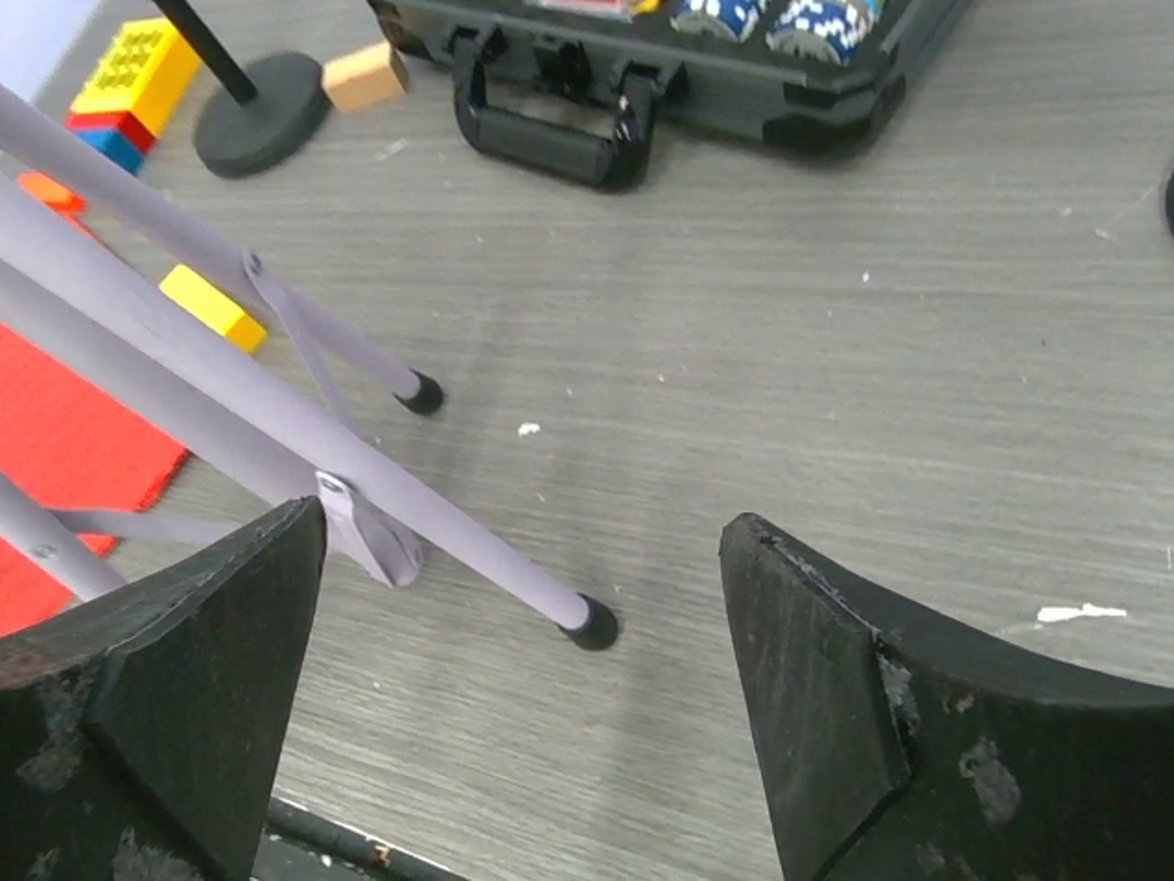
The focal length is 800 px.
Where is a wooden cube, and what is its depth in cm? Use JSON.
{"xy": [365, 78], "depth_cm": 52.7}
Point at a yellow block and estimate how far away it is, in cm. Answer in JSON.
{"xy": [148, 69], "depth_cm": 60.5}
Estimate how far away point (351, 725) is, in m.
0.350
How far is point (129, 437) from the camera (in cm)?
47.4
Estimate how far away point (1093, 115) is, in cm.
36.2
